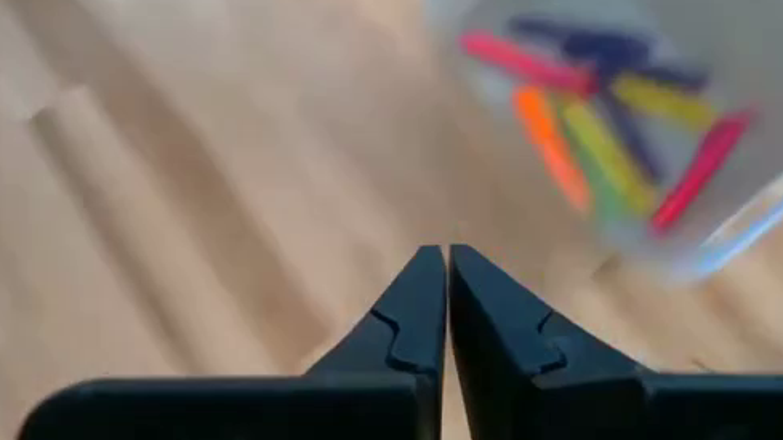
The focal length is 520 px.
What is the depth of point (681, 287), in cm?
29.5
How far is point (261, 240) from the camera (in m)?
0.31
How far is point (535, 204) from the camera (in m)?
0.31
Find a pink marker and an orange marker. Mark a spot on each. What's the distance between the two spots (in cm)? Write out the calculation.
Pink marker: pixel (495, 50), depth ≈ 32.0 cm
Orange marker: pixel (530, 104), depth ≈ 31.2 cm
Gap in the image plane ≈ 4.0 cm
Depth gap = 32.0 − 31.2 = 0.8 cm
Straight-line distance = √(gap in the image plane² + depth gap²) = √(4.0² + 0.8²) = 4.1 cm
